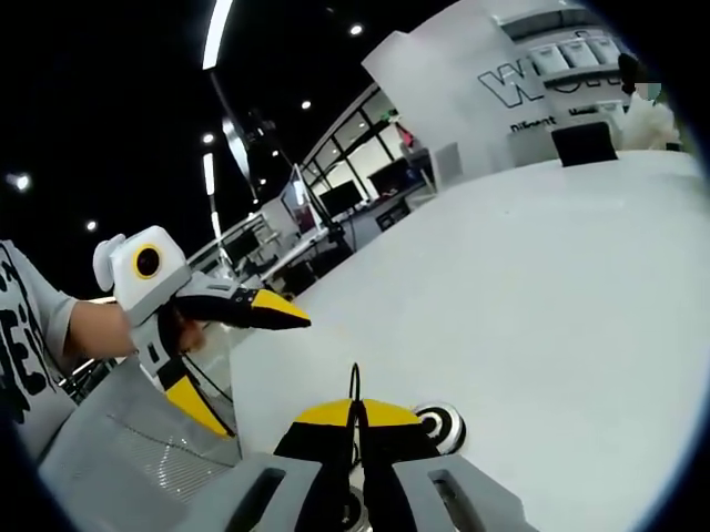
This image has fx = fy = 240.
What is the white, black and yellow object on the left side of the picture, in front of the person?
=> It is a hand-held gripper with yellow-tipped jaws.
How far into the scene is the small metal wheel at 440,425, counting from the camera?
=> approx. 119 millimeters
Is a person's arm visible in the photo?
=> Yes, a person's arm is visible.
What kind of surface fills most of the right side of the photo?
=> A smooth white tabletop
